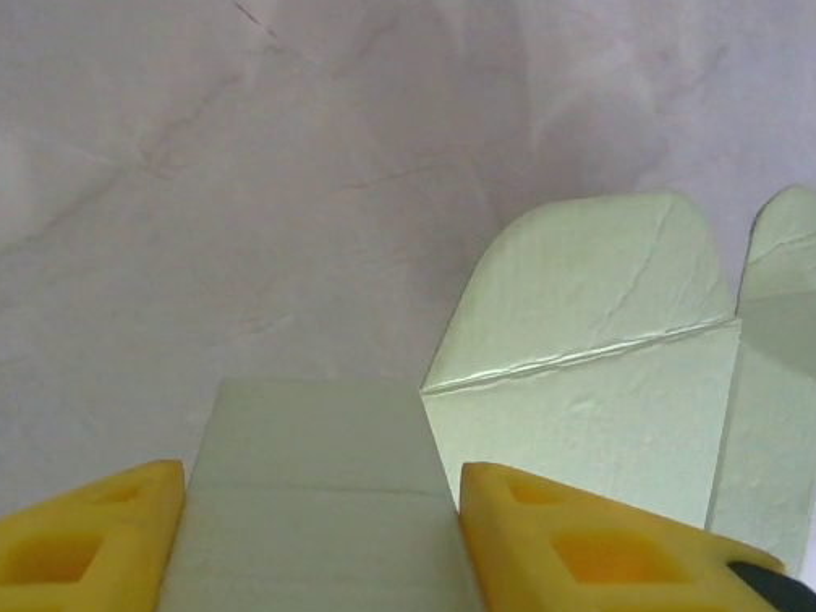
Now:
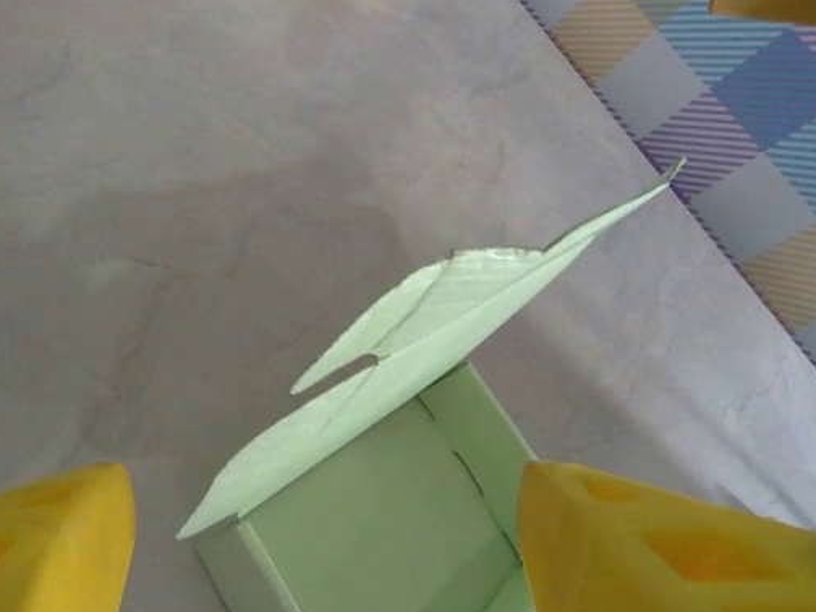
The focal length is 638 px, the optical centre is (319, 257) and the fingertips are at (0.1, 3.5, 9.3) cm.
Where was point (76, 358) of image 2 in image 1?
[117, 101]
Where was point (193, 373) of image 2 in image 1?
[242, 174]
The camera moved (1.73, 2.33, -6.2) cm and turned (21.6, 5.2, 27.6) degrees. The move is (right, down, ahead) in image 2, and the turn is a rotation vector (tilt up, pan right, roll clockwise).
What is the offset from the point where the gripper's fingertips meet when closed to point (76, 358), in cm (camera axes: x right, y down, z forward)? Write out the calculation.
Same point in image 1: (117, 101)
Lens distortion: small
With the camera's turn undone = (117, 101) rotated by (-21.6, -5.2, -27.6) degrees = (57, 466)
Shift in y = 466 − 358 = 108 px
Pixels from centre = 466 − 257 = 209 px
Depth = (focal length × move down − pixels from centre × move ahead) / shift = (638 × 2.33 − 209 × (-6.2)) / 108 = (1486.54 − (-1295.8)) / 108 = 2782.34 / 108 = 25.8 cm
Right of the camera = (x − centre x) × depth / focal length = (76 − 319) × 25.8 / 638 = -9.8 cm
Down from the camera = (y − centre y) × depth / focal length = (358 − 257) × 25.8 / 638 = 4.1 cm
From the fingertips = (right, down, depth) − fingertips = (-9.8, 4.1, 25.8) − (0.1, 3.5, 9.3) = (-9.9, 0.6, 16.5) cm
Between the fingers? no
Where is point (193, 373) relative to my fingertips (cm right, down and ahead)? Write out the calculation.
Same point in image 1: (242, 174)
Lens distortion: small
With the camera's turn undone = (242, 174) rotated by (-21.6, -5.2, -27.6) degrees = (208, 472)
Shift in y = 472 − 373 = 99 px
Pixels from centre = 472 − 257 = 215 px
Depth = (focal length × move down − pixels from centre × move ahead) / shift = (638 × 2.33 − 215 × (-6.2)) / 99 = (1486.54 − (-1333)) / 99 = 2819.54 / 99 = 28.5 cm
Right of the camera = (x − centre x) × depth / focal length = (193 − 319) × 28.5 / 638 = -5.6 cm
Down from the camera = (y − centre y) × depth / focal length = (373 − 257) × 28.5 / 638 = 5.2 cm
From the fingertips = (right, down, depth) − fingertips = (-5.6, 5.2, 28.5) − (0.1, 3.5, 9.3) = (-5.7, 1.7, 19.2) cm
Between the fingers? no
